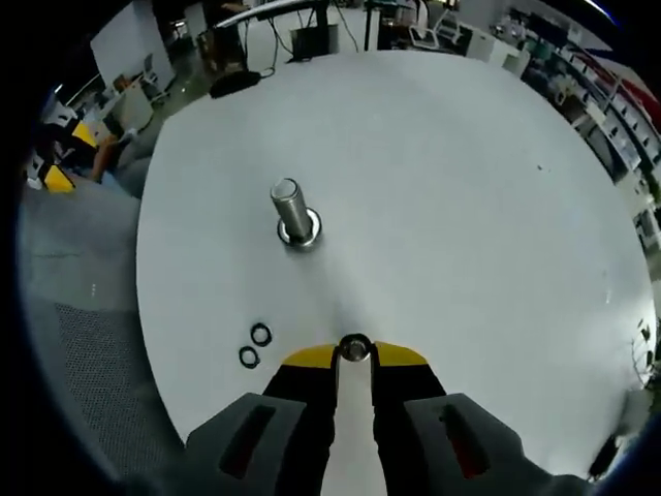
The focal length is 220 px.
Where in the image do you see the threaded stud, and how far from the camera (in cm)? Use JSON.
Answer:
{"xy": [291, 209], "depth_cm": 13.4}

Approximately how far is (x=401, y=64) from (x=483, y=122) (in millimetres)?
244

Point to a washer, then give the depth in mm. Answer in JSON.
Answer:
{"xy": [354, 348], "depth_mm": 119}

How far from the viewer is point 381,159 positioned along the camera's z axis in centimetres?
22.1

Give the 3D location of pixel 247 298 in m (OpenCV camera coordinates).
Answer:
(-0.081, 0.041, 0.165)

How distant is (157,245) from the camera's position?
18.4cm

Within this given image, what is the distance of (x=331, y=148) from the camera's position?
0.748 feet

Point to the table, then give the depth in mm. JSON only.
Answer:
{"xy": [466, 208], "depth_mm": 197}

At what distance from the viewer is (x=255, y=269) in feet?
0.572

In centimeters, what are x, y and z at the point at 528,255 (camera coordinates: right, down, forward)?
(20.0, 0.9, 17.6)

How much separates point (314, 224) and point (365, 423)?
16.3 centimetres

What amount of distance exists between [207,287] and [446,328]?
209 mm

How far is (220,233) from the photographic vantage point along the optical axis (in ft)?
0.618

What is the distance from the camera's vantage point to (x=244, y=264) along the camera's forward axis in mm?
176

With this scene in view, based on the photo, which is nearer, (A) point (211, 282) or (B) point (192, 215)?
(A) point (211, 282)

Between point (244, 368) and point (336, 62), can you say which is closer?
point (244, 368)

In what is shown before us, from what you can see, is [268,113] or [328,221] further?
[268,113]

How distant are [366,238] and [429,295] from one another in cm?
7.1

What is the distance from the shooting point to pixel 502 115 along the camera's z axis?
0.946 ft

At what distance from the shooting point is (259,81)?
0.324m
